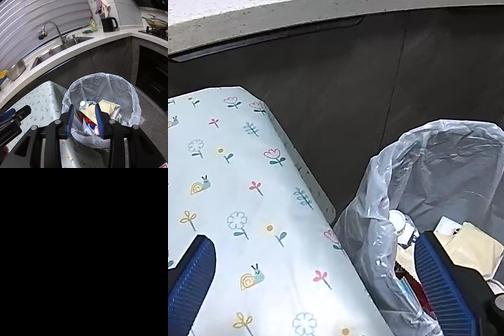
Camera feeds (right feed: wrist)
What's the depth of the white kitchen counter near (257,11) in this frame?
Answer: about 38.7 centimeters
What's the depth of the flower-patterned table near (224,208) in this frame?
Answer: about 26.1 centimeters
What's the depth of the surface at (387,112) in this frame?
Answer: about 69.0 centimeters
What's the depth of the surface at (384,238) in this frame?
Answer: about 24.8 centimeters
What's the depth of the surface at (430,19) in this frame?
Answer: about 55.6 centimeters
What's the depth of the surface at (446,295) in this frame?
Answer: about 9.2 centimeters
